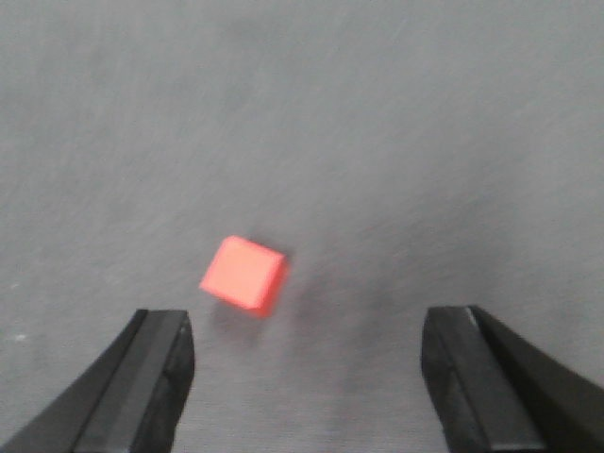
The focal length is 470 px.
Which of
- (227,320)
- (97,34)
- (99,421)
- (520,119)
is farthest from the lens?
(97,34)

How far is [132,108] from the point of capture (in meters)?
0.379

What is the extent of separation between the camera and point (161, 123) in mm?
370

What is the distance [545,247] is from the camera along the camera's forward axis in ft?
0.990

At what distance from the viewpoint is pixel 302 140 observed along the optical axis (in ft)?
1.157

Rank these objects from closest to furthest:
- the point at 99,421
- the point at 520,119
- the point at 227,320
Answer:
the point at 99,421 < the point at 227,320 < the point at 520,119

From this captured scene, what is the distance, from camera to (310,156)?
1.136 ft

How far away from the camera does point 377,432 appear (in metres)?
0.268

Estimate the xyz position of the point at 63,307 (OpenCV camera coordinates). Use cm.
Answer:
(-16.1, 6.5, 31.6)

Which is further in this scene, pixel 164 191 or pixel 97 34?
pixel 97 34

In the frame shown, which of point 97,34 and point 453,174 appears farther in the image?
point 97,34

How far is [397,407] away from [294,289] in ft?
0.306

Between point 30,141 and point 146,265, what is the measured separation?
0.153 m

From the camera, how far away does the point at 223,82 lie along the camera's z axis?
38.1 cm

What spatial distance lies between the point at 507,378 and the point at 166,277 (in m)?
0.264

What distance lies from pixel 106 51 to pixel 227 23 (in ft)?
0.353

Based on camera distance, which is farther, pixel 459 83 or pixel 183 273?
pixel 459 83

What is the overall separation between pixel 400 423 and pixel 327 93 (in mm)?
238

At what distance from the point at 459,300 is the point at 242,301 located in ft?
0.444

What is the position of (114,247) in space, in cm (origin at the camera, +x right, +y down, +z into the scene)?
(-13.3, 2.6, 33.1)

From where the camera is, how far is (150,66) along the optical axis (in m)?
0.394

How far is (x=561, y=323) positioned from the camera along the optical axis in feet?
0.926

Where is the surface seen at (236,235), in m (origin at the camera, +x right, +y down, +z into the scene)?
(-0.046, 0.017, 0.326)
